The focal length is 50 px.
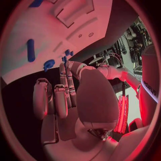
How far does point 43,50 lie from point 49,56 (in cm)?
5.1

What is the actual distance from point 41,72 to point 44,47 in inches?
7.60

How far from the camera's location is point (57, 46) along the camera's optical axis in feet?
0.437

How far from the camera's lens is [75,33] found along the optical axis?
0.377ft

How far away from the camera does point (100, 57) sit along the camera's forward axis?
54.10 inches

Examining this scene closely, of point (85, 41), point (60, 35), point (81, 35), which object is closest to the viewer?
point (60, 35)

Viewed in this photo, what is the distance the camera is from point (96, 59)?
4.692ft

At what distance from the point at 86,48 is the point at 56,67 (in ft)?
0.871

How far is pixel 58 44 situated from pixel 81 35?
0.292ft

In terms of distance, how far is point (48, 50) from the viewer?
0.408 ft

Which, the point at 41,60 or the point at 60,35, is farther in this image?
the point at 41,60

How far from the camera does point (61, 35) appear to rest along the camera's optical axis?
0.342ft

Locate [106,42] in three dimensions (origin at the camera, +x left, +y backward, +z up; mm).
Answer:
(-227, -290, 254)

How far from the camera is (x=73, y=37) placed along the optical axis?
12.9 cm

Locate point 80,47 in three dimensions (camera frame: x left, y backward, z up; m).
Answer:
(-0.007, -0.234, 0.148)

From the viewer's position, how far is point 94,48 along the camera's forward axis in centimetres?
32.8

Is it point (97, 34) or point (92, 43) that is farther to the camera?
point (92, 43)
